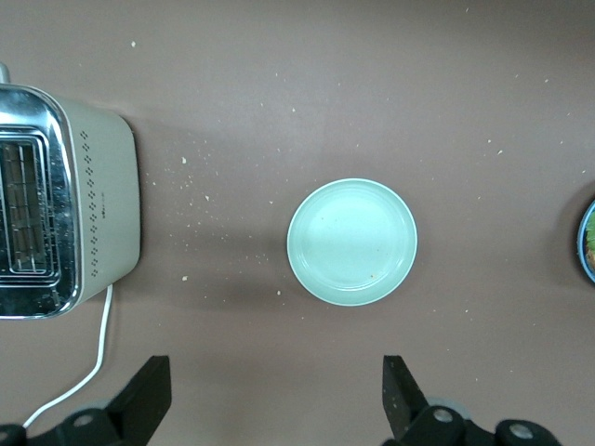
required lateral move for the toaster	left
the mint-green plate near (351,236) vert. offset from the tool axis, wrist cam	0.012 meters up
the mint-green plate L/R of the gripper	right
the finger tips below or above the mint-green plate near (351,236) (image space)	below
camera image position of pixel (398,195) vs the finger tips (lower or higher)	higher
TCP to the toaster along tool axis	0.212 meters
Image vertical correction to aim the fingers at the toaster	up
